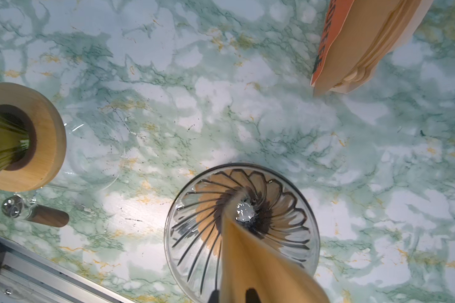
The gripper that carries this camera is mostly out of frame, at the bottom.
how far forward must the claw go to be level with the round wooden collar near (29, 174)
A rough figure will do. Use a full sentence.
The forward distance from the fingertips along the gripper's pointing direction to the round wooden collar near (29, 174) is 13 cm.
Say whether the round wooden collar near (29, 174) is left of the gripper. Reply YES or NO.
YES
